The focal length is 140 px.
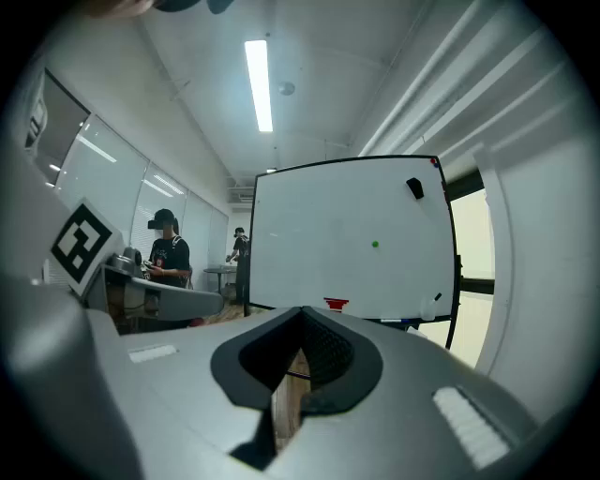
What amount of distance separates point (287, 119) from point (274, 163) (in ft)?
4.464

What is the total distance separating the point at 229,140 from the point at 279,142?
1.120 meters

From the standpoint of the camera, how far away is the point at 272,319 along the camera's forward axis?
87mm

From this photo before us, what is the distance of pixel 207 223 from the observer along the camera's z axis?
3.252 meters

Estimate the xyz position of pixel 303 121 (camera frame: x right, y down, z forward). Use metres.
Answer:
(0.024, -1.952, 1.982)

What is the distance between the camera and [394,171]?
26.50 inches

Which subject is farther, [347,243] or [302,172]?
[302,172]

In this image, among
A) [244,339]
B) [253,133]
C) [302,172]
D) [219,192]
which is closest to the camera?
[244,339]

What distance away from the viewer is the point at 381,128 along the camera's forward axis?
2.615ft

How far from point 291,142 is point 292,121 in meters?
0.529

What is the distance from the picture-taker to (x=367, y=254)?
26.53 inches

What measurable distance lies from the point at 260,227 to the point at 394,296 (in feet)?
2.860

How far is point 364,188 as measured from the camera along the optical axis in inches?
28.36

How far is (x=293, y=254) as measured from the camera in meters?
0.804

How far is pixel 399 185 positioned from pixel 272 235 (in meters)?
0.796

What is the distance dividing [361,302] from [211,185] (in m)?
4.069

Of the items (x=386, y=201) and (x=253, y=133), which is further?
(x=253, y=133)

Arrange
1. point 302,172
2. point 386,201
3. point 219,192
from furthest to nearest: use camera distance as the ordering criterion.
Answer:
point 219,192, point 302,172, point 386,201

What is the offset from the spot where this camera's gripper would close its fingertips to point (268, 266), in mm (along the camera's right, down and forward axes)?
(-198, 126, 741)

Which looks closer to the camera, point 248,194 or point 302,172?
point 302,172

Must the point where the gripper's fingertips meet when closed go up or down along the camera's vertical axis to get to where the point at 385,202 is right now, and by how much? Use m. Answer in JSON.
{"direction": "up", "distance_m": 0.237}

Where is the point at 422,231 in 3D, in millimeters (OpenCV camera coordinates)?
(612, -34, 592)

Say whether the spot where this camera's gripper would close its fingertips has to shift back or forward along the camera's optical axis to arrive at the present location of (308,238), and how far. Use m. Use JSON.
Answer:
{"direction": "forward", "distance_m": 0.681}

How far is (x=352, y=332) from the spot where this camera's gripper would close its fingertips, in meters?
0.052

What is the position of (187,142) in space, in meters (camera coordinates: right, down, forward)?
(-2.312, -1.946, 2.079)

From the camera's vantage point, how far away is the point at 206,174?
293.8 centimetres

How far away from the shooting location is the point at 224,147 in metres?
2.690
